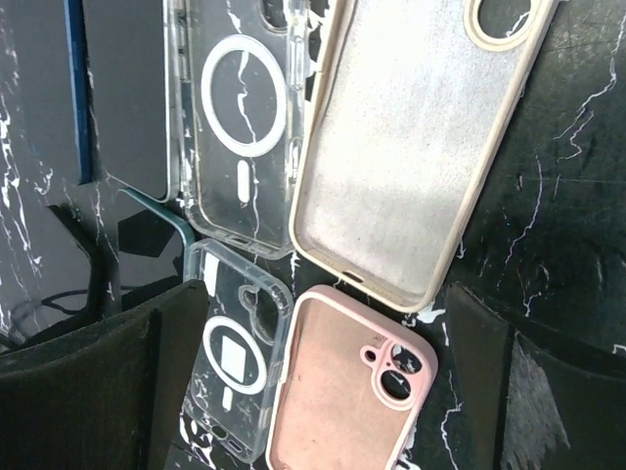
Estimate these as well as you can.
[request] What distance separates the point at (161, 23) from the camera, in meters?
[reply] 0.218
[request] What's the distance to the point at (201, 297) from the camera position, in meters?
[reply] 0.145
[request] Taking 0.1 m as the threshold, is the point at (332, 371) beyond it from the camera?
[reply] Yes
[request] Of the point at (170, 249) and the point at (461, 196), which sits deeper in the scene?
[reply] point at (170, 249)
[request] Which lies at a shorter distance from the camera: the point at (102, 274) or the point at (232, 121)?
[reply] point at (232, 121)
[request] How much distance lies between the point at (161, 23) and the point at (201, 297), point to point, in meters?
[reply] 0.151
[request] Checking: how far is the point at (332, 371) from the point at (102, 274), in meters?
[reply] 0.222
